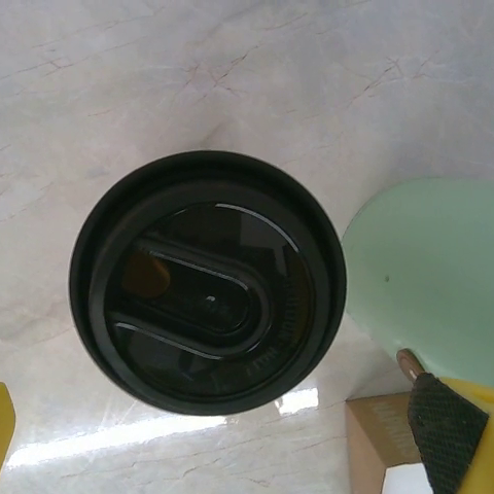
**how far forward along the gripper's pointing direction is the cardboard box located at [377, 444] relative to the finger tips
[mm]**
About 87 millimeters

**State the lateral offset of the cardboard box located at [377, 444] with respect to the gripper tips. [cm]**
Right 9.4 centimeters

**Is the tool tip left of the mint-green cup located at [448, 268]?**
Yes

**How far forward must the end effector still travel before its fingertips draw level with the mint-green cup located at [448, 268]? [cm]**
About 6.2 centimeters

